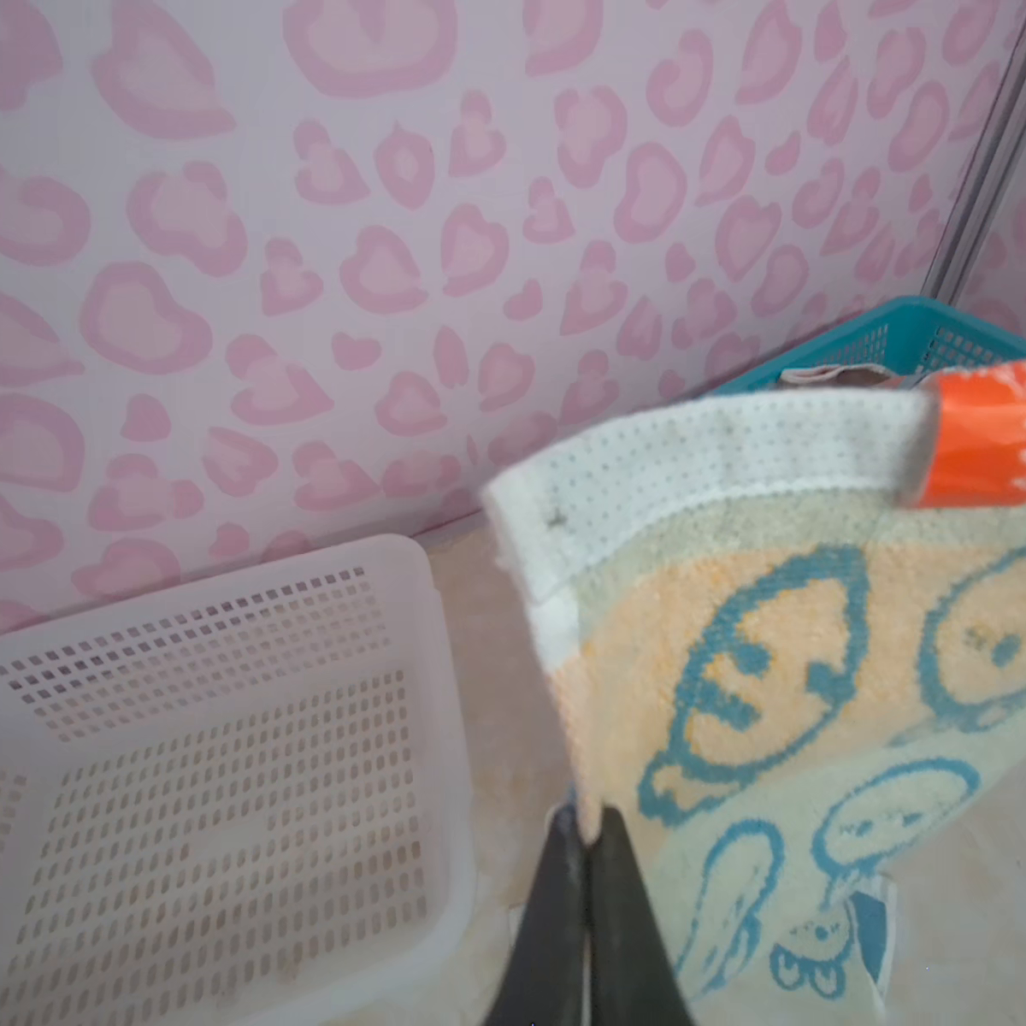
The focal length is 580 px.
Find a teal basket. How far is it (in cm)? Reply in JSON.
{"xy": [915, 336], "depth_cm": 62.3}
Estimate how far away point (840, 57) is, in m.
0.482
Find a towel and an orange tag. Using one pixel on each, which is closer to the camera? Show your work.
Towel: at (812, 653), depth ≈ 10.9 cm
Orange tag: at (1000, 403), depth ≈ 8.2 cm
Compare the depths: 8.2 < 10.9
Answer: orange tag
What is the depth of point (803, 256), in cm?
59.7
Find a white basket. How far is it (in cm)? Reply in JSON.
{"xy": [139, 817], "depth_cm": 40.5}
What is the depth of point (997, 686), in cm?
13.6
